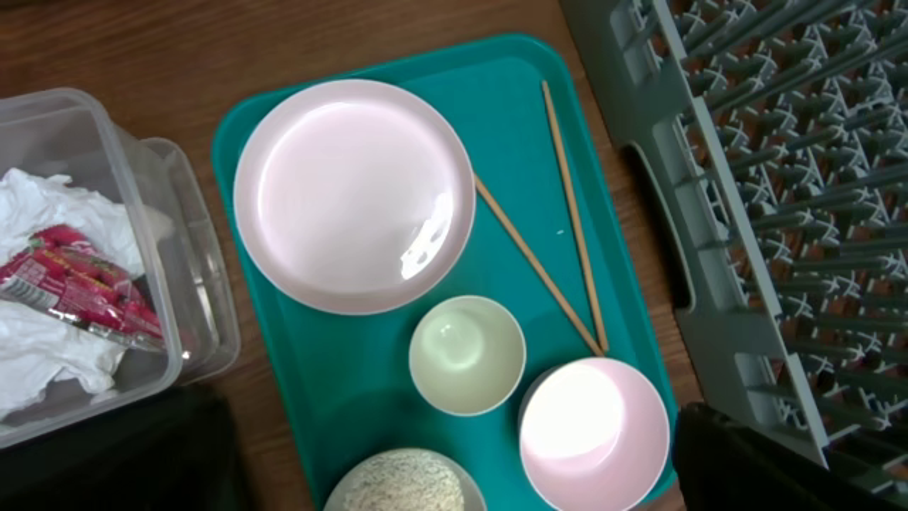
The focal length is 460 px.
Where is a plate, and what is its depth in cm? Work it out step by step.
Pixel: (355, 196)
Endpoints: (234, 197), (474, 197)
Size in pixels = 474 − 234 = 240 px
Actual size ≈ 18.4 cm
Distance from the camera = focal length × actual size / size in pixels = 460 × 18.4 / 240 = 35.3 cm
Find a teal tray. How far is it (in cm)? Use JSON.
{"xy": [361, 413], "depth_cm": 36.8}
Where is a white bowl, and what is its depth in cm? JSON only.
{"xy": [468, 347], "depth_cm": 37.8}
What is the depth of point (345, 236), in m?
0.371
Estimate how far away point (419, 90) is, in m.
0.388
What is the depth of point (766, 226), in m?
0.364
